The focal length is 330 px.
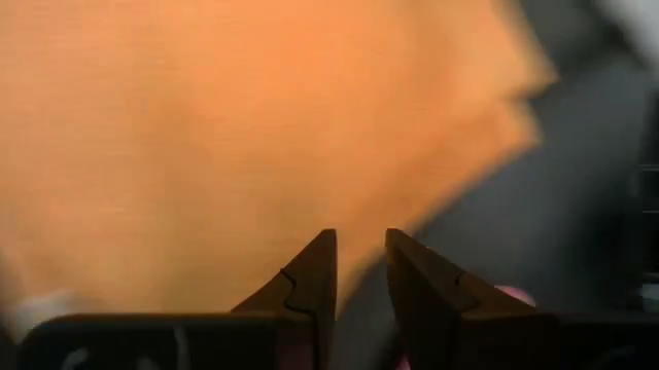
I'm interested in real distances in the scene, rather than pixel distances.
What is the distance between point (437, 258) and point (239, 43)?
3.97 inches

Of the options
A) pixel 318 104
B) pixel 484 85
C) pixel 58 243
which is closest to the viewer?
pixel 58 243

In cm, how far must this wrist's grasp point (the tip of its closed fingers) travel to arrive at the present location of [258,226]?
3.9

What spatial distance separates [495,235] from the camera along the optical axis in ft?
0.563

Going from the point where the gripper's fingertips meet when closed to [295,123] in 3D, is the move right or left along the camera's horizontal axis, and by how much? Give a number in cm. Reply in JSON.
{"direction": "left", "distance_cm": 2.4}

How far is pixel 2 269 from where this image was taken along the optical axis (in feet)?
0.293

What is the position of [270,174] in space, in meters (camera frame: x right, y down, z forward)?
(-0.023, -0.005, 0.124)

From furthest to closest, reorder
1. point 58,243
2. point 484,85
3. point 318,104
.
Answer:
point 484,85
point 318,104
point 58,243

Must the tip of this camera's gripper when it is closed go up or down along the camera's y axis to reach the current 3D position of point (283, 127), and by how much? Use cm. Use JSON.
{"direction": "up", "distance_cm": 4.2}

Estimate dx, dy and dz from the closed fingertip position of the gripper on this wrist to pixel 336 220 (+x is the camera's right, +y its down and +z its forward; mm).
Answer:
(-8, -6, 25)

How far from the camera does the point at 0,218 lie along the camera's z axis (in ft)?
0.295

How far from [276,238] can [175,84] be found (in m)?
0.064

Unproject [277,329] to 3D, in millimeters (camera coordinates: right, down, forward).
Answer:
(-6, 15, 35)

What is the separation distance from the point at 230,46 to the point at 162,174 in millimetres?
52

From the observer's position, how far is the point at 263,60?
0.125 metres

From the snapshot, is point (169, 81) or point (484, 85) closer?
point (169, 81)

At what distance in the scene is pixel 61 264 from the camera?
95 millimetres

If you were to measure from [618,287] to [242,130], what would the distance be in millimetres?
262

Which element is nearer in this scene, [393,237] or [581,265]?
[393,237]

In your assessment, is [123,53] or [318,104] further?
[318,104]

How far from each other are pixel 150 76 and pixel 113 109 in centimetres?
1.6

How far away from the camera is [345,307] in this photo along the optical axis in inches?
5.23

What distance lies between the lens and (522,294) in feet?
0.584

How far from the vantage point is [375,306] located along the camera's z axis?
13.8cm

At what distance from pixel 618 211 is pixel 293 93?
240 millimetres

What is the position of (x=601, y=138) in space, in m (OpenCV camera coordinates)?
(0.183, -0.034, 0.224)

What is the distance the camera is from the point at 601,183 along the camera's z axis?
0.724ft
